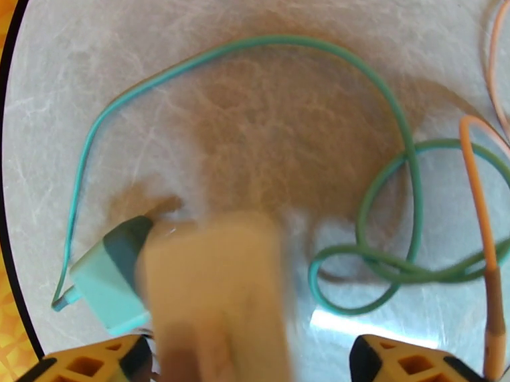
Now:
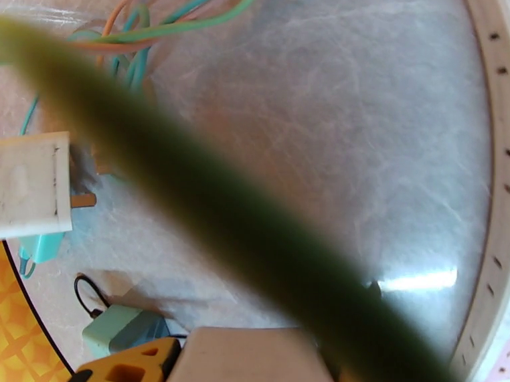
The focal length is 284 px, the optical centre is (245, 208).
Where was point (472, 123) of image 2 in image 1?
out of view
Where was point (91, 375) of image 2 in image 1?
on the gripper
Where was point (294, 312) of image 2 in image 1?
out of view
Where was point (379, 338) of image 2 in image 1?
out of view
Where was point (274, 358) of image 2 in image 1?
out of view
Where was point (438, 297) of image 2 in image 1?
out of view
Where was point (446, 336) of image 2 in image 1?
out of view
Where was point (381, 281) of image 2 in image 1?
out of view
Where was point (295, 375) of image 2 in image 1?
out of view
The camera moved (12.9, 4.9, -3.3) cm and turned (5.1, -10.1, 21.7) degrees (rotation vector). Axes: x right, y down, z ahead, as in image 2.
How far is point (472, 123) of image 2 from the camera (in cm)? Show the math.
In image 1: out of view, so can't triangulate
Depth by eye ≈ 7.6 cm
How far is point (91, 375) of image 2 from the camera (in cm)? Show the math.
In image 1: it moves with the camera, so can't triangulate
Depth by eye ≈ 5.8 cm
